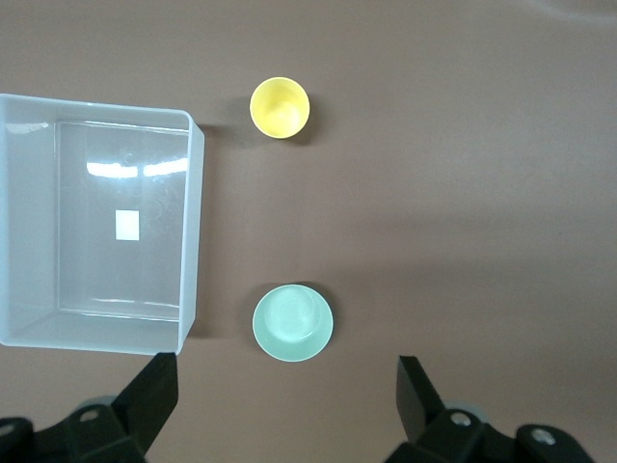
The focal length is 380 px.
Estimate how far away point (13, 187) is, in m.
0.491
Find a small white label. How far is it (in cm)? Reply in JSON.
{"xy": [127, 219], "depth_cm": 57.2}
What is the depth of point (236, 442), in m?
0.620
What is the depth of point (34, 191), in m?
0.529
